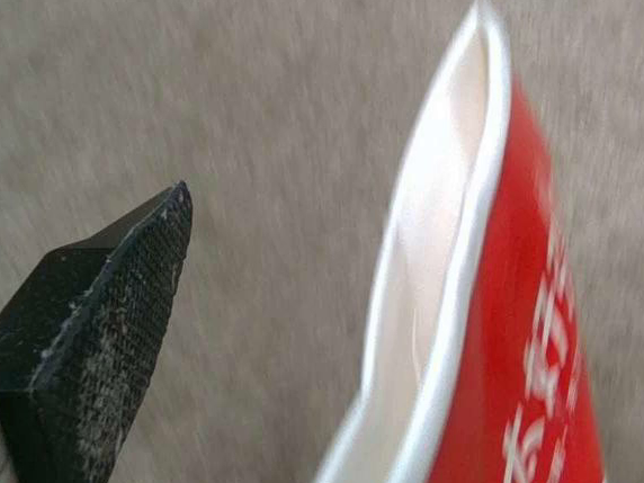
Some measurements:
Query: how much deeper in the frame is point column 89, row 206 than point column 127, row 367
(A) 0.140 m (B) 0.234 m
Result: A
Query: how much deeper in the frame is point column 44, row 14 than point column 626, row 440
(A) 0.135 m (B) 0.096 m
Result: B
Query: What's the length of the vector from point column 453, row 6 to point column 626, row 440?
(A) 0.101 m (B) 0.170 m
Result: B
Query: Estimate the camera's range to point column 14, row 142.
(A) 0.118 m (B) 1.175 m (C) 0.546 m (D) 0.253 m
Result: D
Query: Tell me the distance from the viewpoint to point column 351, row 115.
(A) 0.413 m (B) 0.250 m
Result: B
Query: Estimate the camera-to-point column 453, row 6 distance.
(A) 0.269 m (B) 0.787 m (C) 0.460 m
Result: A
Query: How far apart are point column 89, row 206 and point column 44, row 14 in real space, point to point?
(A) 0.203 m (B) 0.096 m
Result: B
